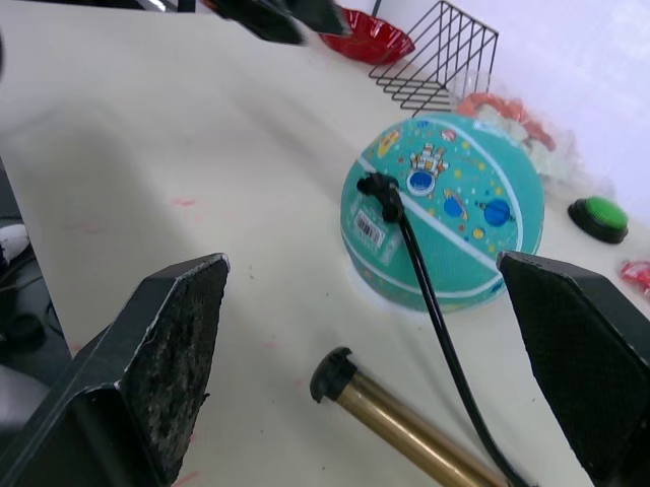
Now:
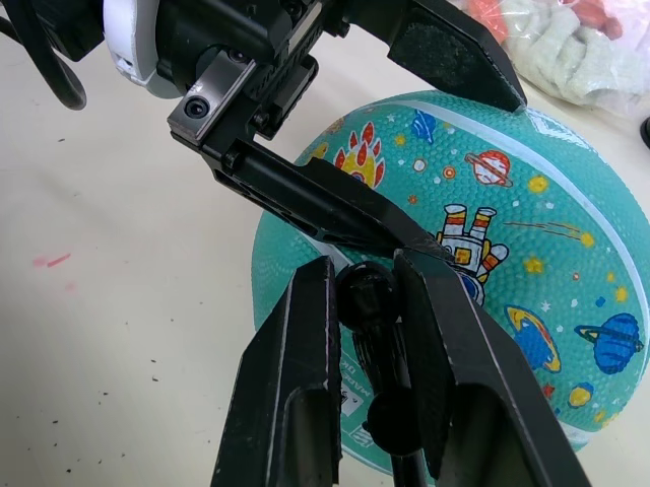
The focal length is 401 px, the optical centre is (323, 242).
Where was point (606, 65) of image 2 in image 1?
[543, 160]
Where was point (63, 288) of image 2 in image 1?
[190, 218]
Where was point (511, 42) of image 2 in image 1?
hidden
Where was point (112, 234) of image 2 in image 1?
[220, 196]
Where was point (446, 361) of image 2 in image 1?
on the gripper
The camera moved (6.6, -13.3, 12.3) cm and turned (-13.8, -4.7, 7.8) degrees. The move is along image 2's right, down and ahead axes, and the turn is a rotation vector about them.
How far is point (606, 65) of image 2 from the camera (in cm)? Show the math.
Match in image 1: (543, 160)
Lens distortion: too large to triangulate
Depth ≈ 43.8 cm
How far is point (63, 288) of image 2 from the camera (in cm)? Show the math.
Match in image 1: (190, 218)
Lens distortion: small
With the camera's turn undone = (190, 218) rotated by (13.8, 4.7, -7.8) degrees = (213, 137)
Shift in y = 137 − 288 = -151 px
Pixels from centre = 137 − 242 = -105 px
Depth = (focal length × move down − pixels from centre × move ahead) ÷ shift = (401 × (-13.3) − (-105) × 12.3) ÷ (-151) = (-5333.3 − (-1291.5)) ÷ (-151) = -4041.8 ÷ (-151) = 26.8 cm
